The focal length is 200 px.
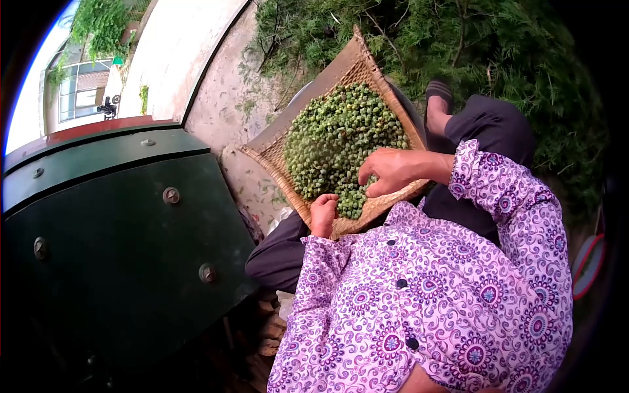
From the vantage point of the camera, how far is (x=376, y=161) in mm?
292

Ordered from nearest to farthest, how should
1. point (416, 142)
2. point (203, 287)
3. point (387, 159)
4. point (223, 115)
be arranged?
point (387, 159) → point (416, 142) → point (203, 287) → point (223, 115)

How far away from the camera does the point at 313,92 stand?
564mm

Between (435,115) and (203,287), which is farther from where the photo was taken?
(203,287)

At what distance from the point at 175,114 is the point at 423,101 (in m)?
1.53

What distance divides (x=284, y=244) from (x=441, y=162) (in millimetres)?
458

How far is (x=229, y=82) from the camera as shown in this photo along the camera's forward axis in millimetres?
871

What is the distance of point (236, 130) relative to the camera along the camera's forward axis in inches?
36.91

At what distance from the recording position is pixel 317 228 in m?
0.47

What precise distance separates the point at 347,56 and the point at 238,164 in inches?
29.57

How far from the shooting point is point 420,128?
1.452 feet

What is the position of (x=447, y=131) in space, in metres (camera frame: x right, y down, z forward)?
(0.325, -0.150, 0.377)

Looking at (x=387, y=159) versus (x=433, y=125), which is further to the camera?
(x=433, y=125)

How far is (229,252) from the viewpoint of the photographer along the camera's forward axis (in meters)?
0.90

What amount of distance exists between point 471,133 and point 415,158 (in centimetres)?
14.4

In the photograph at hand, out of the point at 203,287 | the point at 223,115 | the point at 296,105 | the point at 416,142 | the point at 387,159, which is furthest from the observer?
the point at 223,115

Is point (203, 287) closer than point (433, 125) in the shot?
No

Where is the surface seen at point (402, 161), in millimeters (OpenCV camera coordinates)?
(126, -47, 255)

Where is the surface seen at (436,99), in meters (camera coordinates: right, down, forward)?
(0.377, -0.288, 0.465)

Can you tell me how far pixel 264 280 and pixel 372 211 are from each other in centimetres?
34.5

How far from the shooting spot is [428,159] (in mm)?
231

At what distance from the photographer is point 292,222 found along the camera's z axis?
24.76 inches

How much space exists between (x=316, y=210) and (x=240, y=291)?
0.63m
